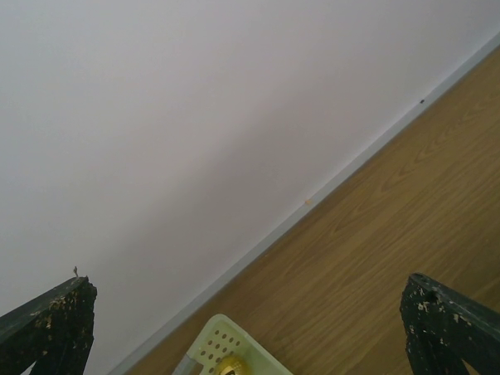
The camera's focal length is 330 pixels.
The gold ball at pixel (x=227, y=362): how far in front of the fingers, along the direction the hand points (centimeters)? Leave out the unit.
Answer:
20.1
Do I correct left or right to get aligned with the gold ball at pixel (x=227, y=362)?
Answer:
left
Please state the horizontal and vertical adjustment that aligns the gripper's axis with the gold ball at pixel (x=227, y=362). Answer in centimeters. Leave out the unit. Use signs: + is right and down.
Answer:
[-2.2, 31.8]
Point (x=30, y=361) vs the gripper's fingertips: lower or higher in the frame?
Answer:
lower
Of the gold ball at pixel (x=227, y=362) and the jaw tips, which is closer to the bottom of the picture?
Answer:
the gold ball at pixel (x=227, y=362)
